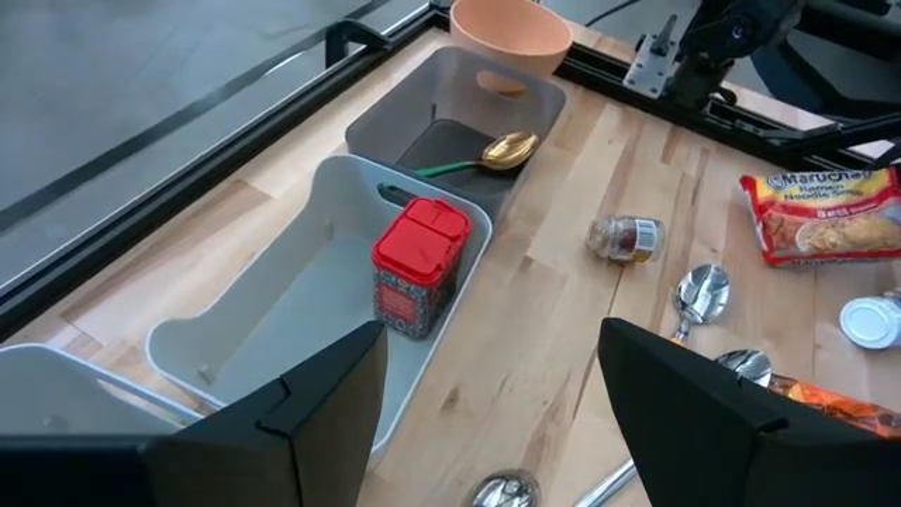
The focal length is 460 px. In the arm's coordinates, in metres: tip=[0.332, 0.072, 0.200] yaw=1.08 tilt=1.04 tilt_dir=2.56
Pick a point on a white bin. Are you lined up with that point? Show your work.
White bin: at (268, 317)
Going straight down, the gripper lands: below the picture
Error right in the picture ≈ -0.120 m
Error up in the picture ≈ 0.124 m
Picture right, in the arm's axes = (cos(yaw), sin(yaw)) = (cos(1.08), sin(1.08)) = (0.471, 0.882)
Picture up, in the arm's axes = (-sin(yaw), cos(yaw)) = (-0.882, 0.471)
Move = error right · picture right + error up · picture up = -0.120 · (0.471, 0.882) + 0.124 · (-0.882, 0.471) = (-0.166, -0.047) m
New position = tip + move = (0.332, 0.072) + (-0.166, -0.047) = (0.166, 0.025) m
Distance to move = √((-0.166)² + (-0.047)²) = 0.173 m
Lined up (within 0.02 m)? 0.173 ≥ 0.02, so no
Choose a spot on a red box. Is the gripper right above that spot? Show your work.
Red box: at (420, 265)
Going straight down, the gripper lands: below the picture
Error right in the picture ≈ -0.013 m
Error up in the picture ≈ 0.121 m
Picture right, in the arm's axes = (cos(yaw), sin(yaw)) = (cos(1.08), sin(1.08)) = (0.471, 0.882)
Picture up, in the arm's axes = (-sin(yaw), cos(yaw)) = (-0.882, 0.471)
Move = error right · picture right + error up · picture up = -0.013 · (0.471, 0.882) + 0.121 · (-0.882, 0.471) = (-0.113, 0.046) m
New position = tip + move = (0.332, 0.072) + (-0.113, 0.046) = (0.219, 0.118) m
Distance to move = √((-0.113)² + 0.046²) = 0.122 m
Lined up (within 0.02 m)? 0.122 ≥ 0.02, so no
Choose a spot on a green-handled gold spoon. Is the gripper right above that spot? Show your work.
Green-handled gold spoon: at (487, 152)
Going straight down, the gripper lands: below the picture
Error right in the picture ≈ 0.053 m
Error up in the picture ≈ 0.328 m
Picture right, in the arm's axes = (cos(yaw), sin(yaw)) = (cos(1.08), sin(1.08)) = (0.471, 0.882)
Picture up, in the arm's axes = (-sin(yaw), cos(yaw)) = (-0.882, 0.471)
Move = error right · picture right + error up · picture up = 0.053 · (0.471, 0.882) + 0.328 · (-0.882, 0.471) = (-0.264, 0.201) m
New position = tip + move = (0.332, 0.072) + (-0.264, 0.201) = (0.068, 0.273) m
Distance to move = √((-0.264)² + 0.201²) = 0.332 m
Lined up (within 0.02 m)? 0.332 ≥ 0.02, so no
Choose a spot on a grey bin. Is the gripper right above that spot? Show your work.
Grey bin: at (424, 104)
Going straight down, the gripper lands: below the picture
Error right in the picture ≈ -0.016 m
Error up in the picture ≈ 0.374 m
Picture right, in the arm's axes = (cos(yaw), sin(yaw)) = (cos(1.08), sin(1.08)) = (0.471, 0.882)
Picture up, in the arm's axes = (-sin(yaw), cos(yaw)) = (-0.882, 0.471)
Move = error right · picture right + error up · picture up = -0.016 · (0.471, 0.882) + 0.374 · (-0.882, 0.471) = (-0.337, 0.162) m
New position = tip + move = (0.332, 0.072) + (-0.337, 0.162) = (-0.005, 0.234) m
Distance to move = √((-0.337)² + 0.162²) = 0.374 m
Lined up (within 0.02 m)? 0.374 ≥ 0.02, so no
